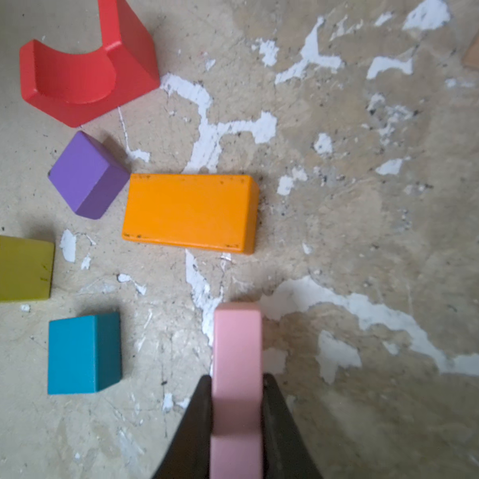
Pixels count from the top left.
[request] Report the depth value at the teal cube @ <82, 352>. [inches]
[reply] Roughly 4.6 inches.
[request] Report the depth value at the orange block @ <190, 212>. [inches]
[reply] Roughly 4.4 inches.
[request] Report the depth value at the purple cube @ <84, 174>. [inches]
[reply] Roughly 5.2 inches.
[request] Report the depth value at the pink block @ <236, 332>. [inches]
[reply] Roughly 3.3 inches.
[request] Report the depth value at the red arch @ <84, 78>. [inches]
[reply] Roughly 5.6 inches.
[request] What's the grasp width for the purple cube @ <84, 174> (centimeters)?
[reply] Roughly 3.4 centimeters.
